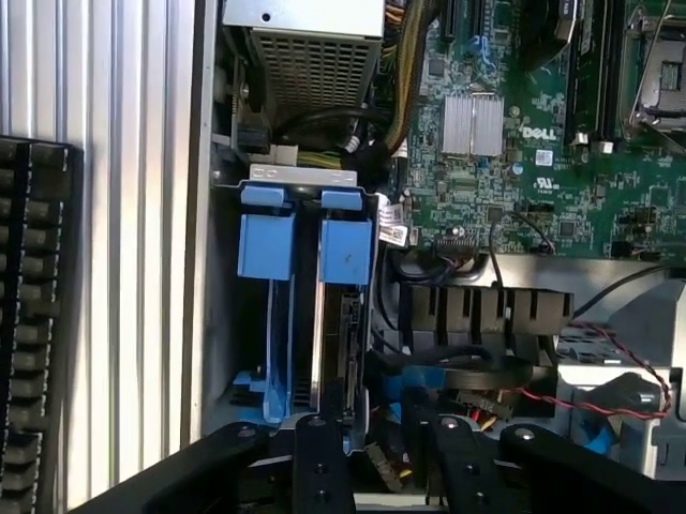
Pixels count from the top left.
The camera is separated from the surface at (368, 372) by 20.2 cm.
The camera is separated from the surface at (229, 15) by 16.1 cm.
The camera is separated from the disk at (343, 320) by 18.7 cm.
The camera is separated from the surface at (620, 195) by 32.7 cm.
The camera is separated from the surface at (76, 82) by 32.2 cm.
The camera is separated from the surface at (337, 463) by 8.6 cm.
